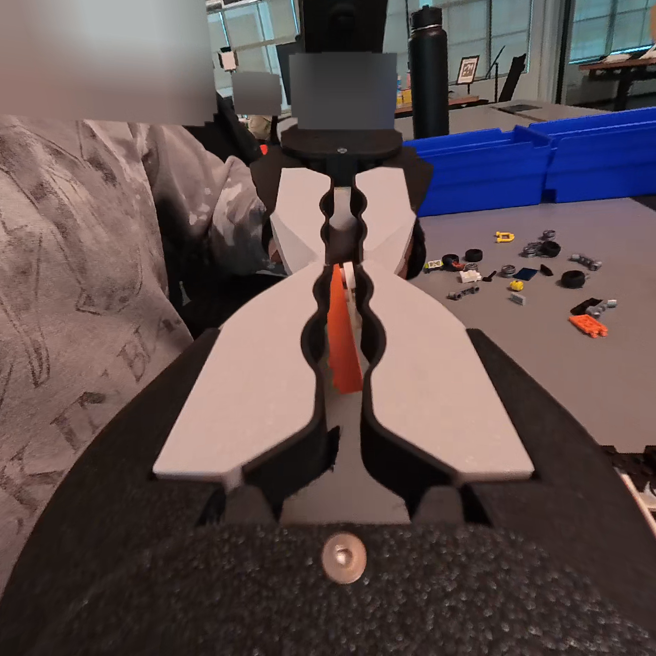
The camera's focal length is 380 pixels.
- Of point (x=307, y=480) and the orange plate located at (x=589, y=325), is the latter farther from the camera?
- yes
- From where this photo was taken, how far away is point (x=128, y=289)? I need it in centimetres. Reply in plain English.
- The range from the camera to point (x=128, y=289) is 29.6 cm.
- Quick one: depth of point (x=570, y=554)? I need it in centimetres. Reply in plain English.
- Point (x=570, y=554) has a depth from the camera of 5.5 cm.
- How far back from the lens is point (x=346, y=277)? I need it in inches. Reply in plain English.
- Point (x=346, y=277) has a depth from the camera of 5.4 in.
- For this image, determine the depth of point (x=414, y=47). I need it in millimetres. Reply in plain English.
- Measured from the camera, point (x=414, y=47) is 802 mm away.
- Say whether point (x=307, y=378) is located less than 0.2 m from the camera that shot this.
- yes
